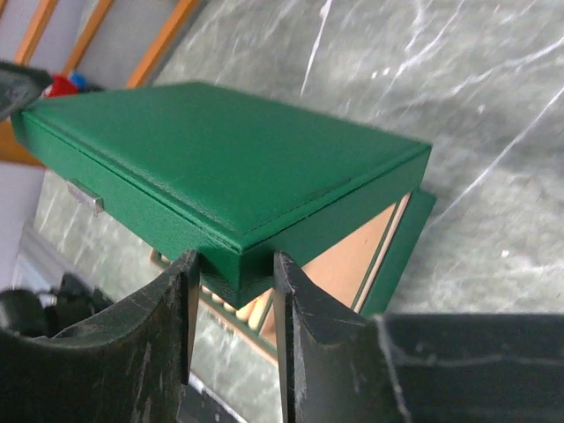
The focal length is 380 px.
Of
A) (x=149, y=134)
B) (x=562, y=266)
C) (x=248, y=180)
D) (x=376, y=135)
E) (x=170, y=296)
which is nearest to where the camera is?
(x=170, y=296)

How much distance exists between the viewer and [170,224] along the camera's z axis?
150 mm

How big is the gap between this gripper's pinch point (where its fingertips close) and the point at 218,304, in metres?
0.220

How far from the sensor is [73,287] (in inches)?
22.86

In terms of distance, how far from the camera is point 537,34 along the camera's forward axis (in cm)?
28.1

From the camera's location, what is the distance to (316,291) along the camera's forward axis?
0.097m

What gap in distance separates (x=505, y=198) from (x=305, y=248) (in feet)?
0.643

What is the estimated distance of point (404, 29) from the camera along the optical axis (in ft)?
1.089

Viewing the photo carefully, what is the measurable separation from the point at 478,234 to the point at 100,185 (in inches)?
10.27

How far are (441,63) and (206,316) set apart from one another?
344 millimetres

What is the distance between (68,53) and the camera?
0.608 meters

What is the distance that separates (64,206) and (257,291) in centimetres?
61.4

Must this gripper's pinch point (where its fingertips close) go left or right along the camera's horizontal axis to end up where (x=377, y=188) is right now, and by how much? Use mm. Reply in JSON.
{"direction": "right", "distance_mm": 65}

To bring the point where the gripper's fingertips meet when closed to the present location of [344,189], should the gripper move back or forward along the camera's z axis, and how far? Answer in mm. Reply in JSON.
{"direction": "forward", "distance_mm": 27}

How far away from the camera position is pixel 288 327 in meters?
0.080

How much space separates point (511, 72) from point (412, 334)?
31.7 cm

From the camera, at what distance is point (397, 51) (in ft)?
1.095

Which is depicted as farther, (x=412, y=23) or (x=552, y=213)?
(x=412, y=23)

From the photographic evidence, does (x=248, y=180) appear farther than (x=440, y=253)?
No

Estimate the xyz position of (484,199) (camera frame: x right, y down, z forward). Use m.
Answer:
(0.148, -0.009, 0.292)

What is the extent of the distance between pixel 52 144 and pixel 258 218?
5.72 inches

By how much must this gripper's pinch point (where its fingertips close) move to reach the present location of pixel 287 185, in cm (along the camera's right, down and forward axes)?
(1.9, -2.9, 1.9)

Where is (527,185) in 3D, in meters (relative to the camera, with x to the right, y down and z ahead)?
(0.171, -0.018, 0.279)

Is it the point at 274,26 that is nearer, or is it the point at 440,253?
the point at 440,253

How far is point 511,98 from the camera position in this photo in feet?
0.942

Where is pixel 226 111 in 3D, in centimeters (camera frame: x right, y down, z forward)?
(-3.7, -6.6, 25.0)

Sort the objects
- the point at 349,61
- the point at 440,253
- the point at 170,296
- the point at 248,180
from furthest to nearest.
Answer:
the point at 349,61
the point at 440,253
the point at 248,180
the point at 170,296
